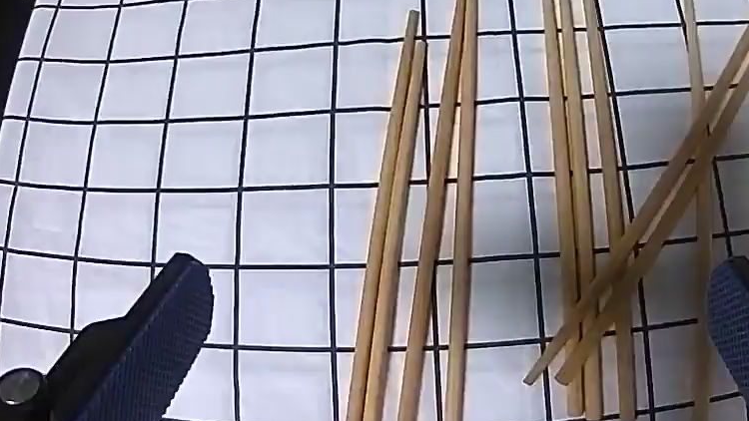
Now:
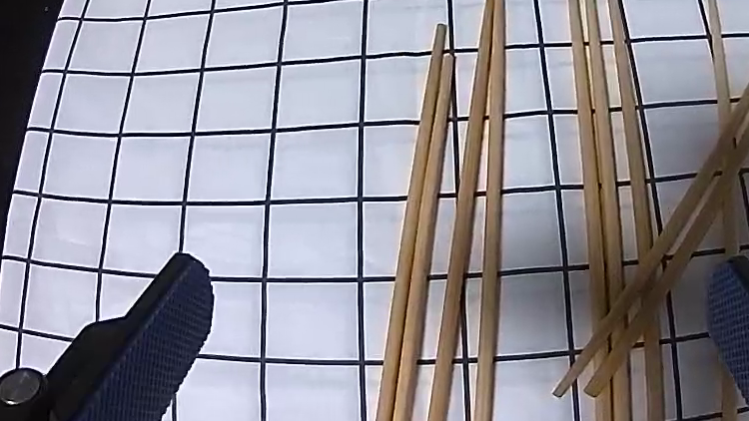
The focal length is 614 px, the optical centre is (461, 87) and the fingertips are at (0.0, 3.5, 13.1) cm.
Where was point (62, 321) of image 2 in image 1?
[40, 310]
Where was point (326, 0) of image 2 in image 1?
out of view
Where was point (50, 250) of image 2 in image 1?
[26, 238]
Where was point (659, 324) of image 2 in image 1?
[631, 312]
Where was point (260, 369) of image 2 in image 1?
[233, 356]
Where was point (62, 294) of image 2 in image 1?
[39, 282]
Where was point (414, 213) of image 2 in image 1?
[385, 199]
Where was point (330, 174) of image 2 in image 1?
[302, 160]
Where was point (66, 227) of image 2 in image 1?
[42, 215]
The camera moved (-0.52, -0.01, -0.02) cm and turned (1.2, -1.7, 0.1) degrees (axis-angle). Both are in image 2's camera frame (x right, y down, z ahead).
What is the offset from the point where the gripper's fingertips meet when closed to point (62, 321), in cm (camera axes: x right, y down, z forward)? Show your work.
Match in image 1: (40, 310)
Lens distortion: too large to triangulate
Depth by eye ≈ 25.5 cm
Right of the camera ≈ -20.9 cm
Down from the camera ≈ 12.3 cm
From the fingertips = (right, down, depth) - fingertips = (-20.9, 12.3, 25.5) - (0.0, 3.5, 13.1) = (-20.9, 8.8, 12.4) cm
Would the fingertips close on that exact spot? no
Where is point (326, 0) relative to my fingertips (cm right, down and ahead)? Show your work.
Match in image 1: out of view, so can't triangulate
Depth by eye ≈ 34.3 cm
Right of the camera ≈ -7.7 cm
Down from the camera ≈ -5.0 cm
From the fingertips = (right, down, depth) - fingertips = (-7.7, -5.0, 34.3) - (0.0, 3.5, 13.1) = (-7.7, -8.5, 21.2) cm
Would the fingertips close on that exact spot? no
